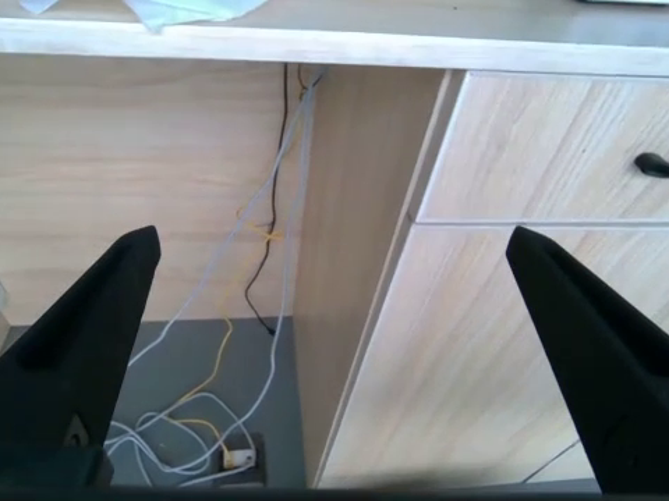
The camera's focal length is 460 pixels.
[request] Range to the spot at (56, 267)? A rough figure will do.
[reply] ~98 centimetres
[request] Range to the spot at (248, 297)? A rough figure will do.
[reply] ~111 centimetres
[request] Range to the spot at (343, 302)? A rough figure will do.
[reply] ~60 centimetres
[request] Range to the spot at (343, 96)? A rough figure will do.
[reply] ~57 centimetres
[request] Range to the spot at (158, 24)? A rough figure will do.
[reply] ~23 centimetres
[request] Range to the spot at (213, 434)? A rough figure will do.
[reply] ~99 centimetres
